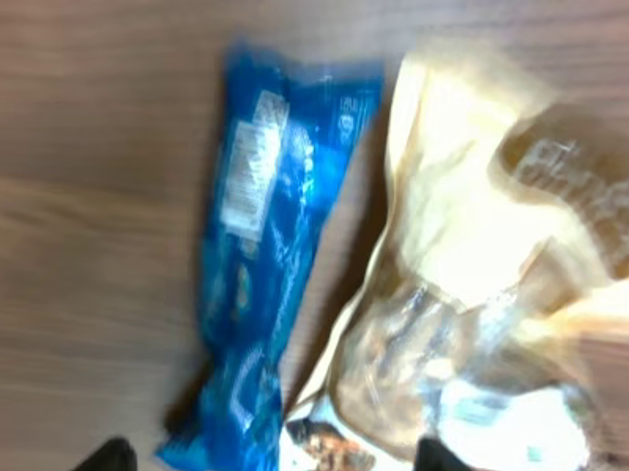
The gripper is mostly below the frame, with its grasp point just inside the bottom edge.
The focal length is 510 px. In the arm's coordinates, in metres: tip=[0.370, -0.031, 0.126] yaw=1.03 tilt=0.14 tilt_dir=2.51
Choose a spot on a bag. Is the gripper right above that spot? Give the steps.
Bag: at (301, 107)
Going straight down, the gripper lands at: (261, 295)
Error right in the image ≈ 0.014 m
Error up in the image ≈ 0.066 m
Image right, in the arm's axes = (cos(yaw), sin(yaw)) = (cos(1.03), sin(1.03)) = (0.515, 0.857)
Image up, in the arm's axes = (-sin(yaw), cos(yaw)) = (-0.857, 0.515)
Move = error right * image right + error up * image up = 0.014 * (0.515, 0.857) + 0.066 * (-0.857, 0.515) = (-0.049, 0.046) m
Goal = tip + move = (0.370, -0.031) + (-0.049, 0.046) = (0.321, 0.015) m
Length of the move = sqrt((-0.049)^2 + 0.046^2) = 0.067 m
Lined up (within 0.02 m)? 0.067 >= 0.02, so no
